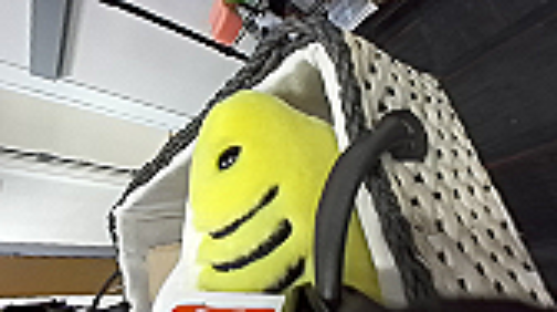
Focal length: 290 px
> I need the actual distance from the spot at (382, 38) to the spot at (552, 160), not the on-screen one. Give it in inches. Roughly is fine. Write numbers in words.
twenty-eight inches
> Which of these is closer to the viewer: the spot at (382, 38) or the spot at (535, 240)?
the spot at (535, 240)
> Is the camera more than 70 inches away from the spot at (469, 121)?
no
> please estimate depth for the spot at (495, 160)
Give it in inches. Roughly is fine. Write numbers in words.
thirty inches
